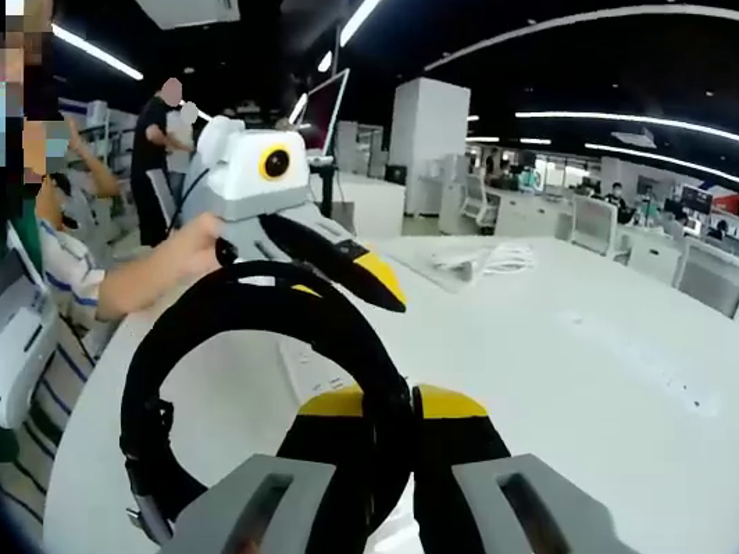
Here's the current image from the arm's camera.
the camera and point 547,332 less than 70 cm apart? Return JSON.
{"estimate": true}
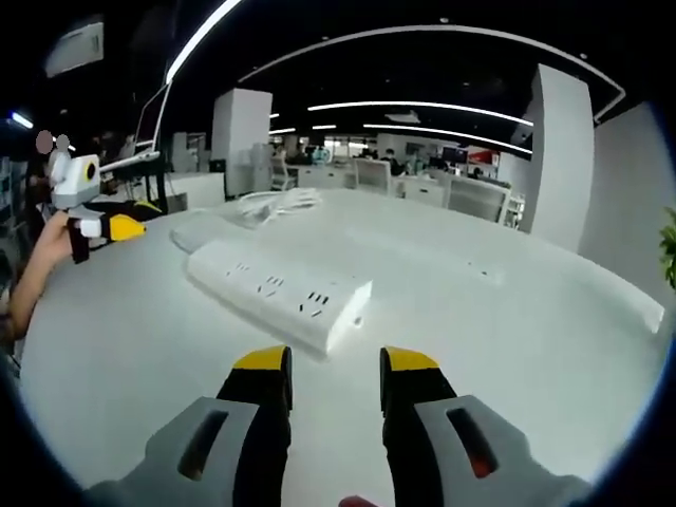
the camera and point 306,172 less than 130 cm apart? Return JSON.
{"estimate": false}
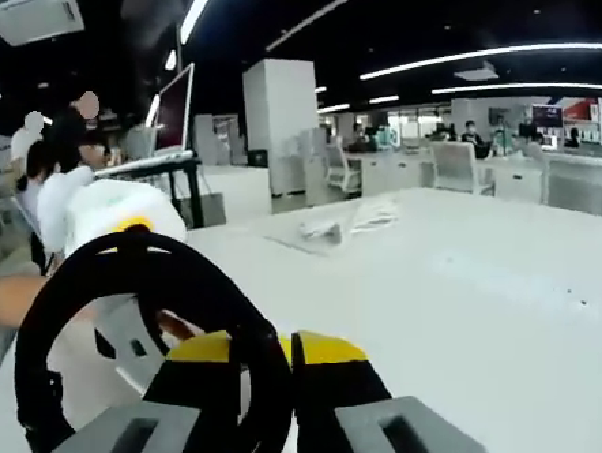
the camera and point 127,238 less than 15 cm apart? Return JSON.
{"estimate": true}
